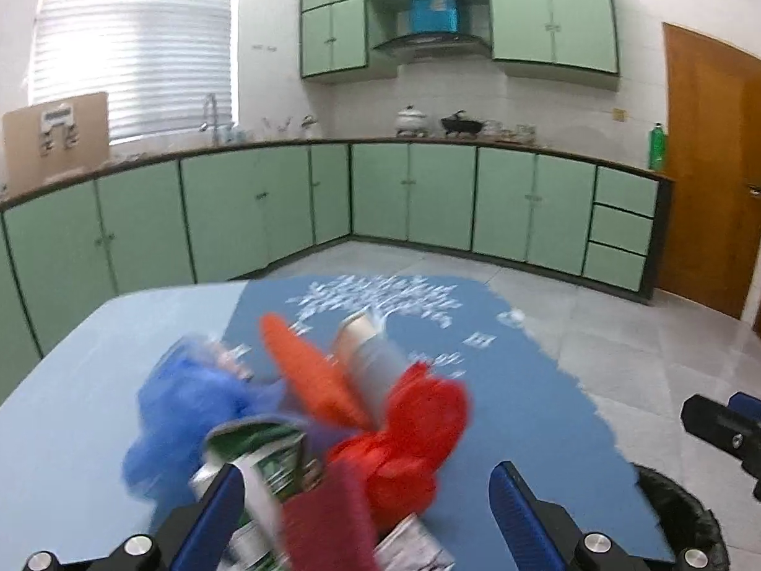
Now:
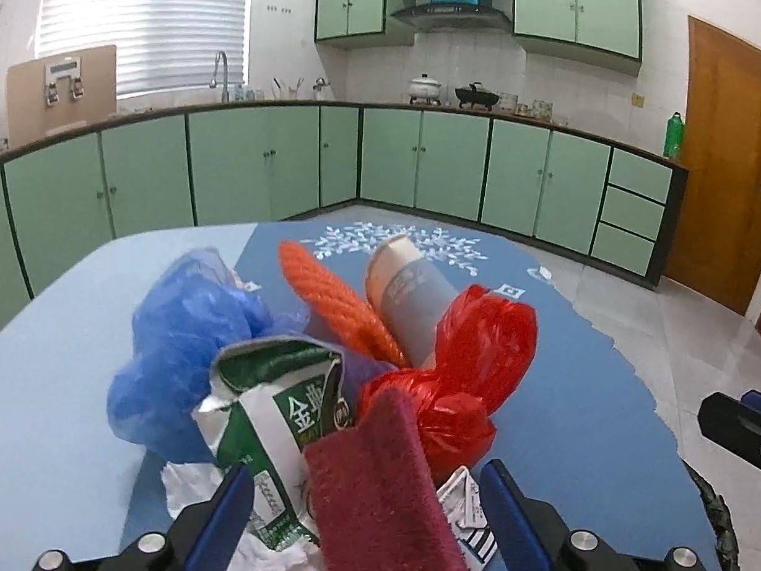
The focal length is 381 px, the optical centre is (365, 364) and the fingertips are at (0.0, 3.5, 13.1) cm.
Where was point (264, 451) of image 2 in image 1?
[249, 506]
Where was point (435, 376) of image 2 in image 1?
[387, 441]
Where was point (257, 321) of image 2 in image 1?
[240, 400]
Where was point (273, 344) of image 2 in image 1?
[251, 425]
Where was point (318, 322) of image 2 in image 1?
[292, 395]
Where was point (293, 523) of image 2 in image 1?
[273, 564]
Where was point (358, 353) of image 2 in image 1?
[326, 421]
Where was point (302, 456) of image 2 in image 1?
[280, 510]
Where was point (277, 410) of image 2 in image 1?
[259, 474]
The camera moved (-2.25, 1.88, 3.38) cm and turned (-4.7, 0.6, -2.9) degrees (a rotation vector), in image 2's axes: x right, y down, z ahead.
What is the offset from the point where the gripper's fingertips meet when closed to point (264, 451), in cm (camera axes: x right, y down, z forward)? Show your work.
Same point in image 1: (249, 506)
Lens distortion: too large to triangulate
Estimated depth ~ 13.7 cm
Right of the camera ~ -3.8 cm
Down from the camera ~ 3.3 cm
Offset = (right, down, depth) - fingertips = (-3.8, 3.3, 13.7) - (0.0, 3.5, 13.1) = (-3.8, -0.2, 0.6) cm
Between the fingers? maybe
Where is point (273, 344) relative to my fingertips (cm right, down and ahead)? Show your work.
Same point in image 1: (251, 425)
Lens distortion: small
With the camera's turn undone = (251, 425) rotated by (4.7, -0.6, 2.9) degrees = (246, 388)
Parallax in y = 388 - 344 = 44 px
Pixels from centre = 388 - 364 = 24 px
Depth = (focal length * move down - pixels from centre * move ahead) / parallax = (381 * 1.88 - 24 * 3.38) / 44 = (716.28 - 81.12) / 44 = 635.16 / 44 = 14.4 cm
Right of the camera = (x - centre x) * depth / focal length = (273 - 365) * 14.4 / 381 = -3.5 cm
Down from the camera = (y - centre y) * depth / focal length = (344 - 364) * 14.4 / 381 = -0.8 cm
Offset = (right, down, depth) - fingertips = (-3.5, -0.8, 14.4) - (0.0, 3.5, 13.1) = (-3.5, -4.3, 1.3) cm
Between the fingers? no
